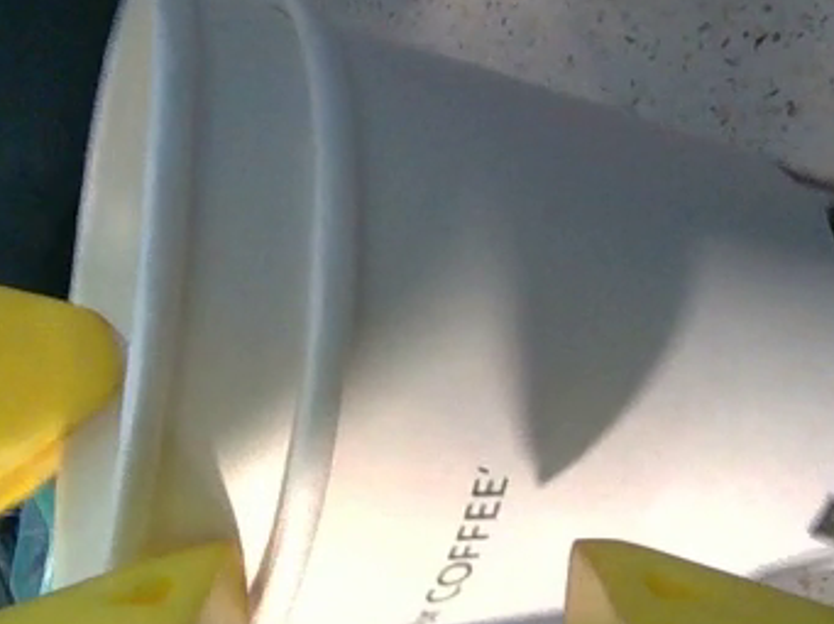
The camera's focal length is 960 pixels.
**If you swept your gaze across the photo from one side edge to the other, which edge, left or right, should you start from to reach the cup seen at x=583, y=348 as early as possible?**
Right.

**Would swinging the camera left bring the cup seen at x=583, y=348 closer to the middle of the image?**
No.

